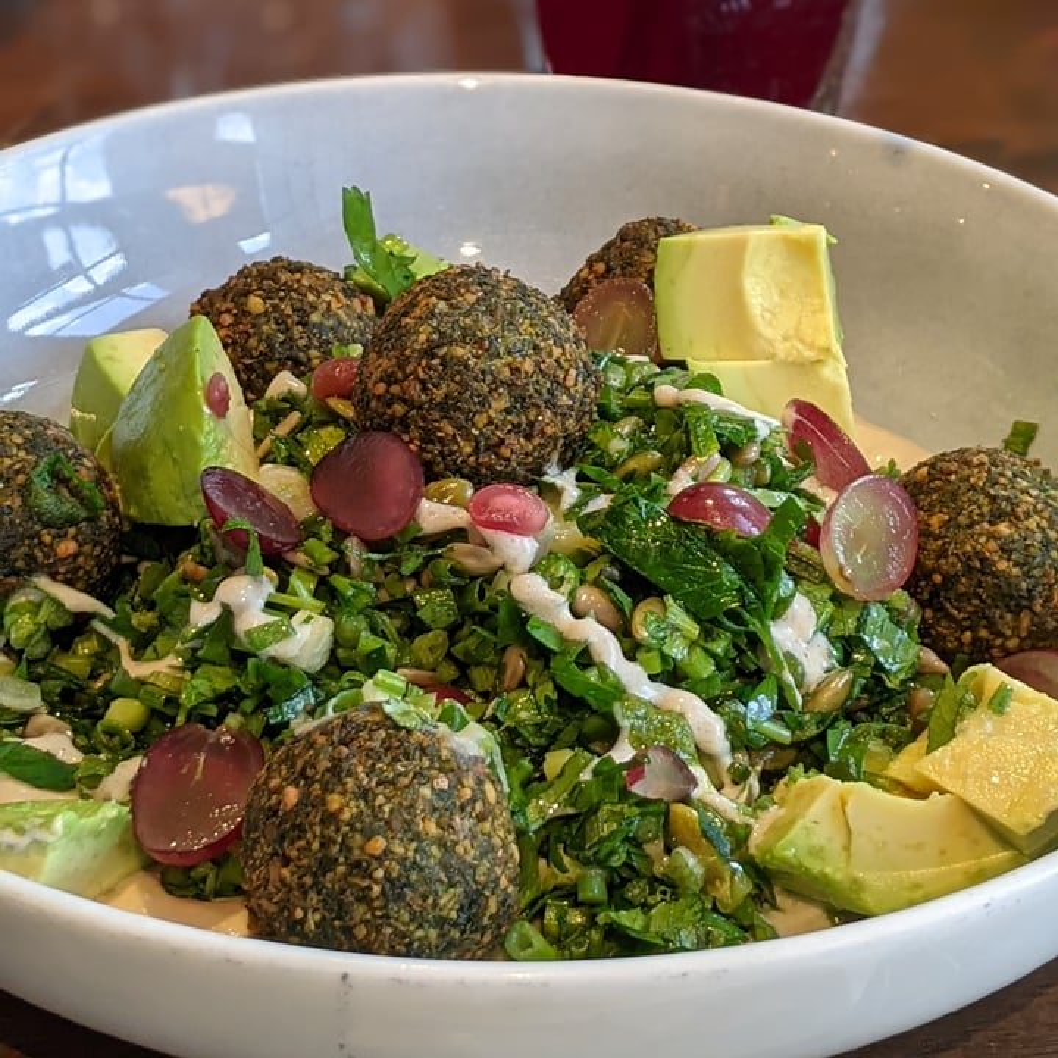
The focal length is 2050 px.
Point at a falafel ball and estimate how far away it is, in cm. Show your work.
Location: (379, 842)
Opposite edges: (247, 807), (515, 877)
Size in the image = sqrt((515 - 247)**2 + (877 - 807)**2) = 277 px
Real size ~ 3.8 cm
Depth = focal length * real size / size in the image = 2050 * 3.8 / 277 = 28.1 cm
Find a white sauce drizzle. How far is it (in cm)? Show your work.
Location: (628, 670)
Opposite edges: (513, 576), (736, 808)
Size in the image = sqrt((736 - 513)**2 + (808 - 576)**2) = 322 px
Real size ~ 5.0 cm
Depth = focal length * real size / size in the image = 2050 * 5.0 / 322 = 31.8 cm
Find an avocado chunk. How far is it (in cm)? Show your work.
Location: (873, 844)
Opposite edges: (753, 835), (1023, 855)
Size in the image = sqrt((1023 - 753)**2 + (855 - 835)**2) = 271 px
Real size ~ 4.0 cm
Depth = focal length * real size / size in the image = 2050 * 4.0 / 271 = 30.3 cm
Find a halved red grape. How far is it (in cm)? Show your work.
Location: (193, 792)
Opposite edges: (153, 858), (231, 728)
Size in the image = sqrt((231 - 153)**2 + (858 - 728)**2) = 152 px
Real size ~ 2.3 cm
Depth = focal length * real size / size in the image = 2050 * 2.3 / 152 = 31.0 cm
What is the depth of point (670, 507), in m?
0.333
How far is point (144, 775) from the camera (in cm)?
31.1
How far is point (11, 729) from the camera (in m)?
0.333
